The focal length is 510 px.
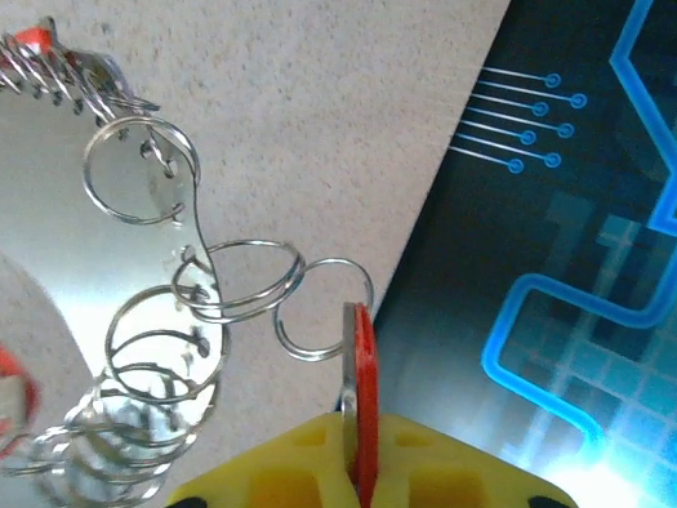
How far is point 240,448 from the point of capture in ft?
1.82

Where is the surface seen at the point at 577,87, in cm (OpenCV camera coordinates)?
(28.0, -19.6, 57.8)

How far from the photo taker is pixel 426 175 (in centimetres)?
62.5

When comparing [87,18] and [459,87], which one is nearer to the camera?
[87,18]

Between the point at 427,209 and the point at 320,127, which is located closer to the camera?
the point at 320,127

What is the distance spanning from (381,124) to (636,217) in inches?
11.30

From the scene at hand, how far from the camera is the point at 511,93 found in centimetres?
62.4

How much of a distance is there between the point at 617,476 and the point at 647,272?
207 mm

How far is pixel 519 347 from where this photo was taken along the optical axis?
22.36 inches

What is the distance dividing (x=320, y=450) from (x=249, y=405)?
19.32 inches

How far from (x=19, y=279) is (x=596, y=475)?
53.8 centimetres

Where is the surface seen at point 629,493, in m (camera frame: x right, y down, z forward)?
(0.286, 0.235, 0.480)

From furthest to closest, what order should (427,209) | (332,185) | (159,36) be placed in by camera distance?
(427,209), (332,185), (159,36)

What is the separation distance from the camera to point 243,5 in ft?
1.21

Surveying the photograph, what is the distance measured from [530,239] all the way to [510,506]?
1.843 feet

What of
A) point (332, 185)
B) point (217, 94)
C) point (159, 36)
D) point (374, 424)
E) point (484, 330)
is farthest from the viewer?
point (484, 330)

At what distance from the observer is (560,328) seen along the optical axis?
0.55m

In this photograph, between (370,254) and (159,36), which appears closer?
(159,36)

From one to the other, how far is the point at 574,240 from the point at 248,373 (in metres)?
0.38

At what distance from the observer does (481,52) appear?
2.027 feet

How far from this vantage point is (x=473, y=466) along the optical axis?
70mm

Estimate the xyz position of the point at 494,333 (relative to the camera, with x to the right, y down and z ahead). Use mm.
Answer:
(184, 93, 587)

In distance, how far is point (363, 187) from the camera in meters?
0.55
